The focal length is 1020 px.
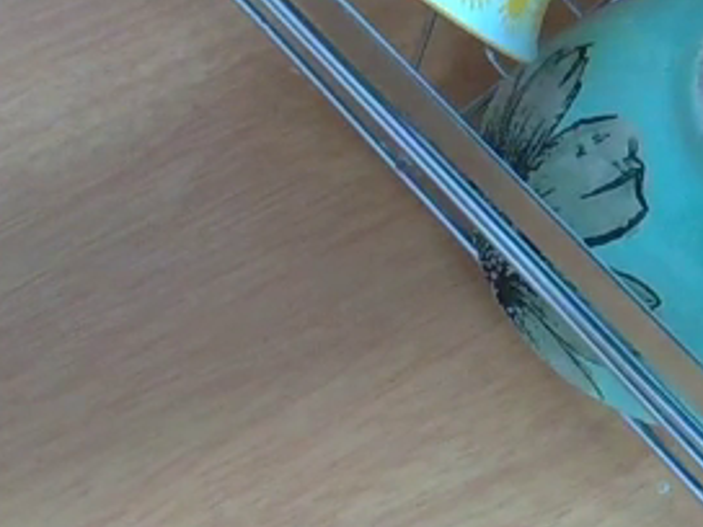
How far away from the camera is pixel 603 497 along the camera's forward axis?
281 millimetres

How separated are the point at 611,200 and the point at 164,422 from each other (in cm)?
13.8

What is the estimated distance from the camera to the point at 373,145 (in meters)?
0.309

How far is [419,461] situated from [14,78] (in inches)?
6.76

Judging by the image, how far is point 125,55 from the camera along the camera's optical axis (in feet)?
1.039

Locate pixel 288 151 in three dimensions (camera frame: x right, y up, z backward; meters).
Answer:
(-0.020, 0.034, -0.309)

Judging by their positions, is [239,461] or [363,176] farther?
[363,176]

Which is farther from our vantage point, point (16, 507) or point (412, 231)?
point (412, 231)

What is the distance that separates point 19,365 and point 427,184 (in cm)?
13.1

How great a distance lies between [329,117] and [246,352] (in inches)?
3.05

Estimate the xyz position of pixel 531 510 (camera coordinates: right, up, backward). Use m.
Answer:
(0.048, -0.067, -0.279)

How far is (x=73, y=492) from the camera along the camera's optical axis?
0.274 m

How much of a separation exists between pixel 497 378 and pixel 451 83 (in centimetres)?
9.2

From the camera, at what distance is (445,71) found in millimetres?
318

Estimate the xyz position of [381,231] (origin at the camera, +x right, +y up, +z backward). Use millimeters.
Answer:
(8, 9, -302)

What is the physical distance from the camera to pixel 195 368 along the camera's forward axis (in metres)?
0.287

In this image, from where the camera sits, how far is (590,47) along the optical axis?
231mm

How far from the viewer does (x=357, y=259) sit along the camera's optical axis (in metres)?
0.299

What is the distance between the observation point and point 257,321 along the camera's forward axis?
0.958 feet

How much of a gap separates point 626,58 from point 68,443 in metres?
0.176

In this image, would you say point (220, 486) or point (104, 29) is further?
point (104, 29)
